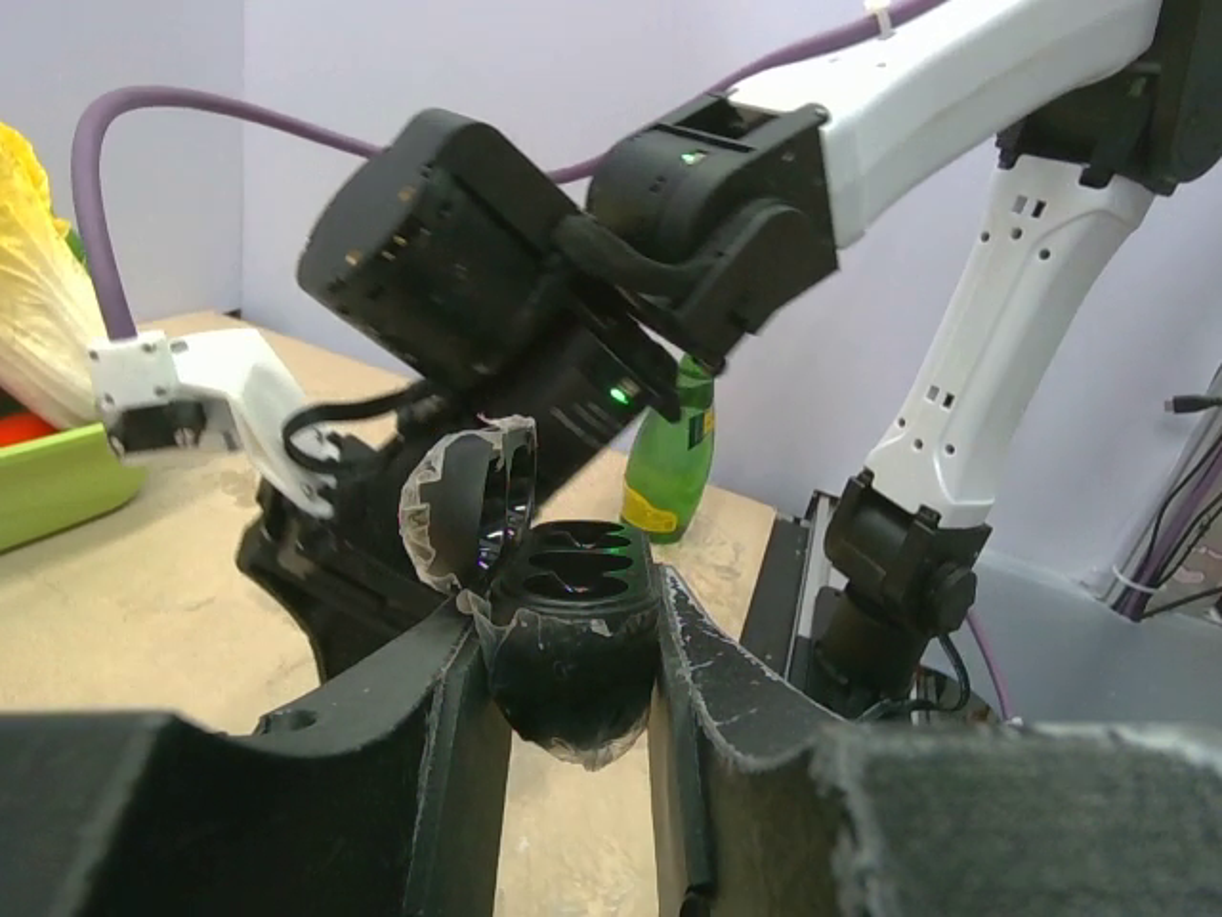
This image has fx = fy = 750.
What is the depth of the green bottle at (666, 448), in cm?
61.5
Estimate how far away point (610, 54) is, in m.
0.688
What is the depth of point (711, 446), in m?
0.608
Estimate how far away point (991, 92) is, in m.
0.287
